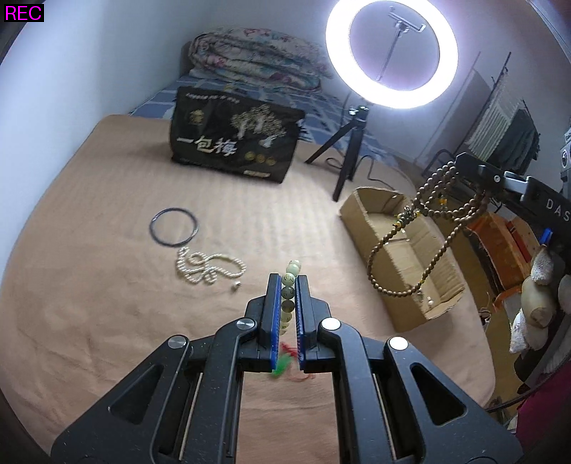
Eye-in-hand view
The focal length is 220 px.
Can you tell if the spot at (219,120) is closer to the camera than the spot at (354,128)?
Yes
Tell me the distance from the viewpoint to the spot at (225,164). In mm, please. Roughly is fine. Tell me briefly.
About 386mm.
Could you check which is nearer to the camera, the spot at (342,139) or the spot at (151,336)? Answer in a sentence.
The spot at (151,336) is closer.
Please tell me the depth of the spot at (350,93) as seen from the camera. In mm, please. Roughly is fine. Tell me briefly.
About 1443mm from the camera.
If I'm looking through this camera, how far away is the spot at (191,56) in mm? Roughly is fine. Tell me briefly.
Maybe 740mm.
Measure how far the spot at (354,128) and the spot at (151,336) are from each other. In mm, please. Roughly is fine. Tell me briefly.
Around 478mm.
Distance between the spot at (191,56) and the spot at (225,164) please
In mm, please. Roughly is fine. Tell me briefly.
Roughly 843mm.
